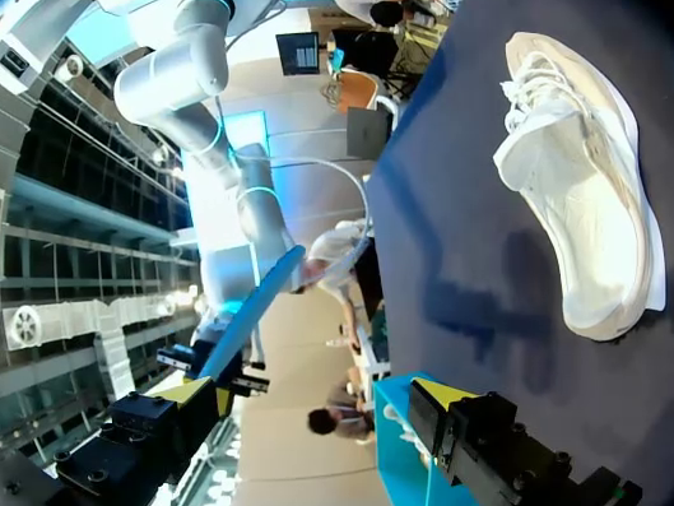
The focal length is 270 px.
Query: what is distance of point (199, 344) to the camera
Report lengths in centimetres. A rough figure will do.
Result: About 27 cm.
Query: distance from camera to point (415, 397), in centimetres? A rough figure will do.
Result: I'd say 9 cm.
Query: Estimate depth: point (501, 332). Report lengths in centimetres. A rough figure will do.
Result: Roughly 35 cm.
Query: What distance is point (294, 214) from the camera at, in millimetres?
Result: That's 2179 mm.
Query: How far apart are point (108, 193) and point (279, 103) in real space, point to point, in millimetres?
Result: That's roughly 4858 mm.
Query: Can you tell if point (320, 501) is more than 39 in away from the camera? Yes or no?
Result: yes
